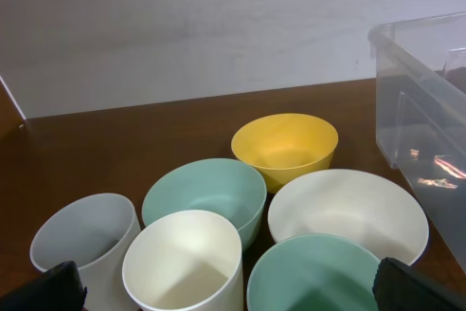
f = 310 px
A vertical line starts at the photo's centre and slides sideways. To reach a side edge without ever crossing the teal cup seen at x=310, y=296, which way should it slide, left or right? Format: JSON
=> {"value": "left"}
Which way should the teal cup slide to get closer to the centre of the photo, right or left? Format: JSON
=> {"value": "left"}
